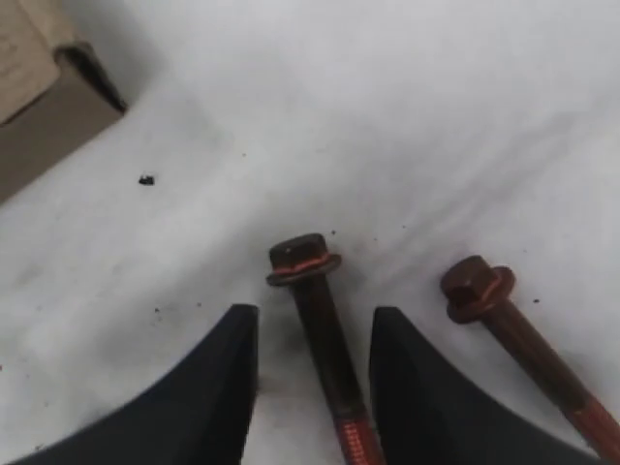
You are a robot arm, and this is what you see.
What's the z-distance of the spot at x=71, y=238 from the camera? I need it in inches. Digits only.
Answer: 5.2
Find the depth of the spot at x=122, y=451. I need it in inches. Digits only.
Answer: 2.3
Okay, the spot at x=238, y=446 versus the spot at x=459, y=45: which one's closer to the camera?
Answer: spot at x=238, y=446
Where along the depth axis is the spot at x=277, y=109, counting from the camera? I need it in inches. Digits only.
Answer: 5.4
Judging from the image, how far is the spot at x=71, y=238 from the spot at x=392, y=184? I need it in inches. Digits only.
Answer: 3.6
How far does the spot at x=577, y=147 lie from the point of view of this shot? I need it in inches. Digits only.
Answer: 5.7
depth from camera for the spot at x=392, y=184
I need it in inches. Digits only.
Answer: 5.5
